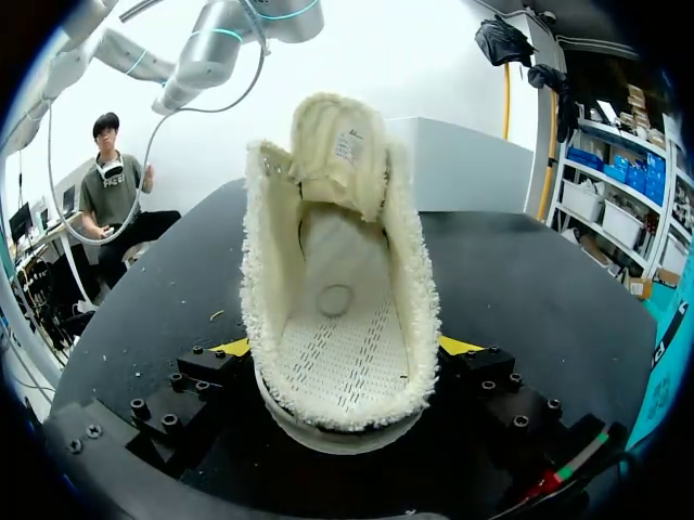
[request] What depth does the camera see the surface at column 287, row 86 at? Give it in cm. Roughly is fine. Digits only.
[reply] 110
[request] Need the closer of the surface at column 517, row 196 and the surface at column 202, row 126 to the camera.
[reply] surface at column 517, row 196
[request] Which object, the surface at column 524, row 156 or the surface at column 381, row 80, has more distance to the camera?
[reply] surface at column 381, row 80
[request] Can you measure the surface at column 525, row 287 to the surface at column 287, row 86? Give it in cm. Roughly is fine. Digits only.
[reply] 154
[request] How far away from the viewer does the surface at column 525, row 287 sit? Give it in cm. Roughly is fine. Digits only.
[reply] 16
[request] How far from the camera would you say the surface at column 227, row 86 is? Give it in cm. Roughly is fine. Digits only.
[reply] 101
